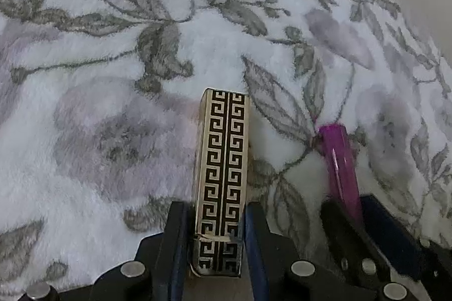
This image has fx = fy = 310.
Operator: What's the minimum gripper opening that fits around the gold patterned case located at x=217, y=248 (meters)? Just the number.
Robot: 0.021
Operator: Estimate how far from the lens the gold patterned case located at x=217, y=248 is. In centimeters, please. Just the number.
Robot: 11.6
